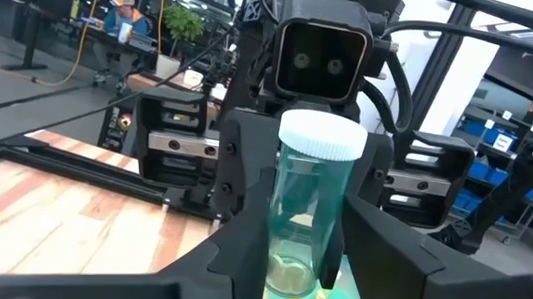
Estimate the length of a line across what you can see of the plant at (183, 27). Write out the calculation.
Real size ≈ 21.1 cm
Opposite edges: (169, 30), (202, 24)
Size in pixels = √((202 − 169)² + (30 − 24)²) = 34 px
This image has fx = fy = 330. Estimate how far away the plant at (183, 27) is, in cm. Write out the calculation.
Depth = focal length × real size ÷ size in pixels = 330 × 21.1 ÷ 34 = 204.8 cm
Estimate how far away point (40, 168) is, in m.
0.614
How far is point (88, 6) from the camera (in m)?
3.496
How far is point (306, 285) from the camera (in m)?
0.112
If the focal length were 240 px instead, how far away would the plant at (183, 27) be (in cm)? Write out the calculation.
Depth = focal length × real size ÷ size in pixels = 240 × 21.1 ÷ 34 = 148.9 cm
